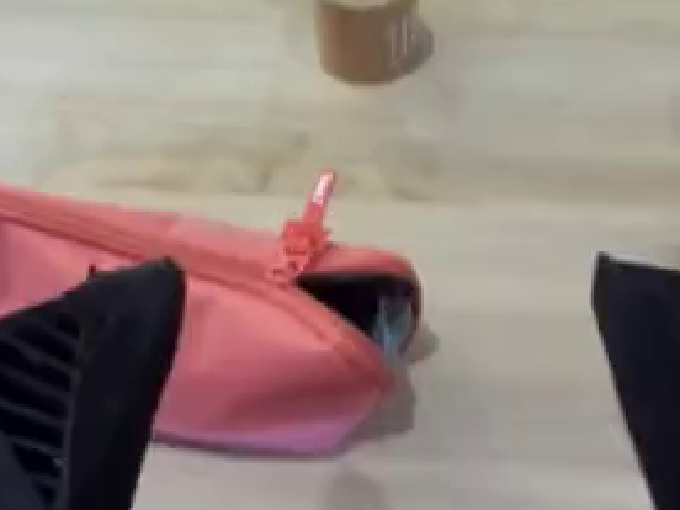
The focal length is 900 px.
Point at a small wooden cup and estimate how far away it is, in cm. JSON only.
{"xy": [375, 40], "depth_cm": 48.4}
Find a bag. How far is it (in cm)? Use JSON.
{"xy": [304, 304], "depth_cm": 32.5}
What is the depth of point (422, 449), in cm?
38.1
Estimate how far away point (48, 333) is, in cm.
15.0
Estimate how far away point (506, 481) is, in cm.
37.2
